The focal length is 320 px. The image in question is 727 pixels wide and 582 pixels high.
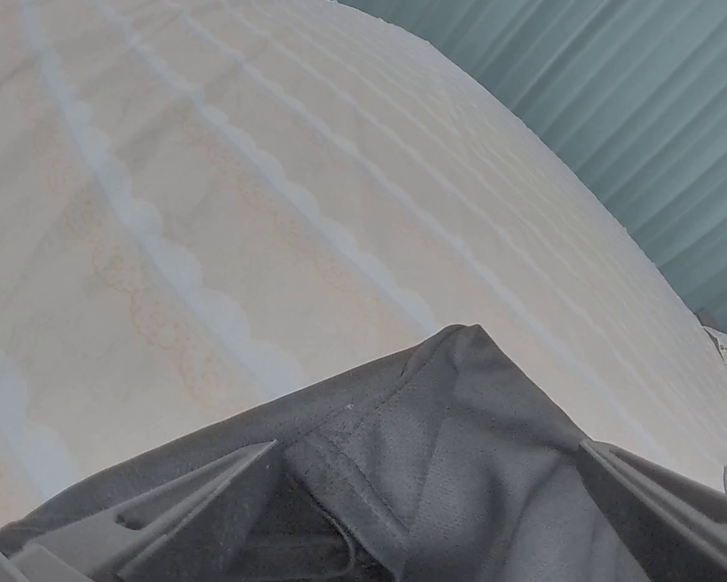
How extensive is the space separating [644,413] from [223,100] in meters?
0.437

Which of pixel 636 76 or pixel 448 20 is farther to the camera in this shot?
pixel 448 20

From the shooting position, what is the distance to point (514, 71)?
106.4cm

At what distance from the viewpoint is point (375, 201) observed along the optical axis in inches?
8.11

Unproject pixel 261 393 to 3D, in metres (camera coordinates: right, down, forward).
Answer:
(-0.036, 0.035, 0.110)

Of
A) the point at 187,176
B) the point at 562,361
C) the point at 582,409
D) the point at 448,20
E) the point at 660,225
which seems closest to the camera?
the point at 187,176

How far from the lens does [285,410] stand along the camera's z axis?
10.5 cm

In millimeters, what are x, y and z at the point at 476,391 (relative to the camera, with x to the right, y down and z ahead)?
(52, 47, 140)

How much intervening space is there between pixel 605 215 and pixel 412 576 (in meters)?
0.986

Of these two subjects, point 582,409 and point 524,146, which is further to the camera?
point 524,146

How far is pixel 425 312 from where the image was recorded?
16.9cm

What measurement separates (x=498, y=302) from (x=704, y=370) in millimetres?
751

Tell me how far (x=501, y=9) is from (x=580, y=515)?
1.586 meters

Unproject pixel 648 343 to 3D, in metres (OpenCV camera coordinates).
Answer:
(0.389, 0.075, 0.333)

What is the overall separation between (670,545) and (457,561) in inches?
2.94

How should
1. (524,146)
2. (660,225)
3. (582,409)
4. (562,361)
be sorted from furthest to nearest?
(660,225) → (524,146) → (562,361) → (582,409)

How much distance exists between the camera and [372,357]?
13.8 cm

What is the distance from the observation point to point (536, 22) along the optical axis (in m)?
0.917

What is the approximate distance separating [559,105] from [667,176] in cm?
52.9

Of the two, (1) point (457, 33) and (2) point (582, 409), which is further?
(1) point (457, 33)

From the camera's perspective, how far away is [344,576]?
78 mm

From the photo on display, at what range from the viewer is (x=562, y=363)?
202mm

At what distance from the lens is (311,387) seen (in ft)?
0.378
